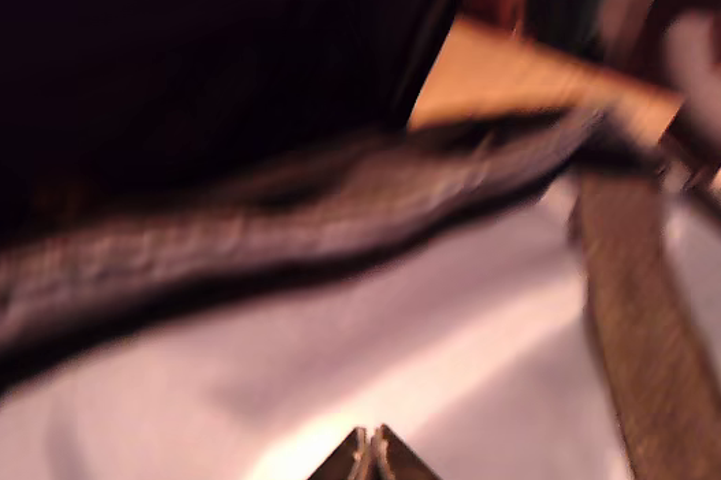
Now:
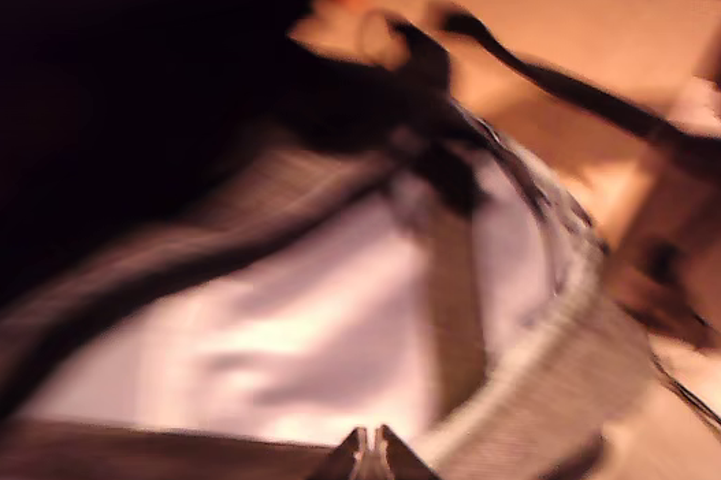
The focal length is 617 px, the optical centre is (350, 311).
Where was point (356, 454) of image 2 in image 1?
on the gripper
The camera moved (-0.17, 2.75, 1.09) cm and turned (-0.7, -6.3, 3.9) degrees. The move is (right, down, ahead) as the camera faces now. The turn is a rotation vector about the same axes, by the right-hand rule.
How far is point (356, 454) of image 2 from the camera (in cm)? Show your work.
Match in image 1: it moves with the camera, so can't triangulate
Depth by eye ≈ 11.5 cm
